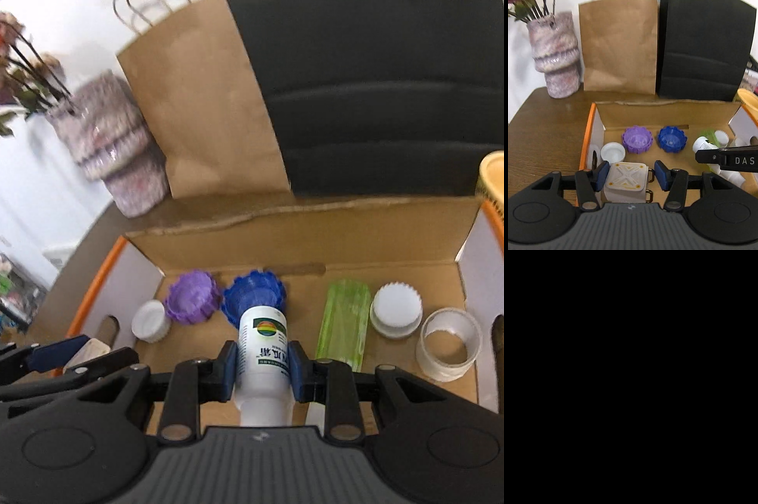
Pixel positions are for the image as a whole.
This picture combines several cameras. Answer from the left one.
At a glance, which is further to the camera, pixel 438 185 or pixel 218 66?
pixel 218 66

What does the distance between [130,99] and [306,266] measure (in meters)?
0.38

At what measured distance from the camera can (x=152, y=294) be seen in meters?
0.30

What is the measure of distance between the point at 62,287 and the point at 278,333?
44.7 cm

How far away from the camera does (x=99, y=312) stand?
23.9cm

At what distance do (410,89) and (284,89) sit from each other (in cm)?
12.1

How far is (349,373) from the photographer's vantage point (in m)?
0.08

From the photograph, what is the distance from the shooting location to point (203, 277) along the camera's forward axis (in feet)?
0.88

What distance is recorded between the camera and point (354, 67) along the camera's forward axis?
0.21 metres

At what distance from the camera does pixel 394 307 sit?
18.6 cm

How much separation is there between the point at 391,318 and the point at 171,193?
1.312 feet

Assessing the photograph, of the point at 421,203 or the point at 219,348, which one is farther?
the point at 219,348

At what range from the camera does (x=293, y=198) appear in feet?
1.12

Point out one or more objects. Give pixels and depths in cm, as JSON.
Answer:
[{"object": "ridged purple lid", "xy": [194, 296], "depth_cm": 25.7}, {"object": "open box", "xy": [339, 225], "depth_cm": 21.3}, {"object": "white bottle", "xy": [264, 348], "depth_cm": 12.8}, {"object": "blue lid", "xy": [254, 294], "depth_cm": 23.4}]

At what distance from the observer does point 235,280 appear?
25.1 centimetres

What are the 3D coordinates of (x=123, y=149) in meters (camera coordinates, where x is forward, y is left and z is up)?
(0.385, 0.191, 0.157)

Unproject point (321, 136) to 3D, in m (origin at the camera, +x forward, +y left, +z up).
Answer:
(0.277, -0.070, 0.120)
